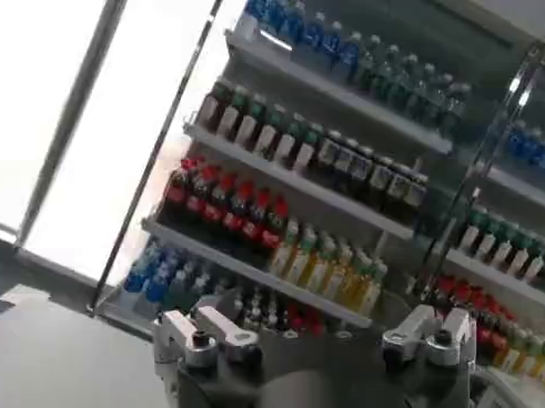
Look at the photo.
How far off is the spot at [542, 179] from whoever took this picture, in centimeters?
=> Approximately 135.2 cm.
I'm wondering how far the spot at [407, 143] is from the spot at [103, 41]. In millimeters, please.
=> Close to 1503 mm.
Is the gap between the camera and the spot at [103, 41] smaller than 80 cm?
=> nope
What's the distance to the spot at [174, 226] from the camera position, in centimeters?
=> The depth is 129.7 cm.
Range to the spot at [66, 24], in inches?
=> Estimated at 71.5 in.
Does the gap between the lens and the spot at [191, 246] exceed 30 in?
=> yep
